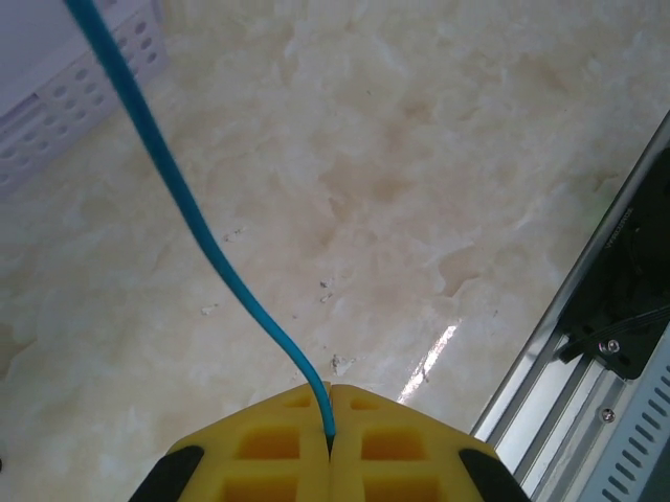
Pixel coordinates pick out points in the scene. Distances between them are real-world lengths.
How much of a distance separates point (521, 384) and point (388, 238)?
0.143 m

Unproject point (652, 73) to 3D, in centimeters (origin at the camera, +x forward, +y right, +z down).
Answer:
(36.3, 29.0, -16.1)

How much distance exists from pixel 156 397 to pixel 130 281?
7.6cm

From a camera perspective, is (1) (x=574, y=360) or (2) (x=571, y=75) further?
(2) (x=571, y=75)

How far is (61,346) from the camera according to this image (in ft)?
0.836

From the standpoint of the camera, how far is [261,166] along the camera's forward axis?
11.57 inches

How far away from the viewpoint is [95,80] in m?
0.241

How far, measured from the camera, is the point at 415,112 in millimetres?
320

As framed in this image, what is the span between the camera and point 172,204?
0.280 meters

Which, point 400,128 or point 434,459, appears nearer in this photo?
point 434,459

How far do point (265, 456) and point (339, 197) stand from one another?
23.9 cm

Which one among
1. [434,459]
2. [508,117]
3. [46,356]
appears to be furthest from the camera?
[508,117]

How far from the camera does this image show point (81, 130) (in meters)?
0.271

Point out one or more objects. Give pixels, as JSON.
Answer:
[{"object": "blue cable", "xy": [180, 200]}]

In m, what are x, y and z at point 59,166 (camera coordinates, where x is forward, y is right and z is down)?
(0.272, -0.180, -0.059)

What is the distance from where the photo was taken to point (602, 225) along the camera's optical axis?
0.329 meters

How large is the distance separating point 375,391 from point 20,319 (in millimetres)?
232

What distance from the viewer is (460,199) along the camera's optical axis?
31.4 centimetres
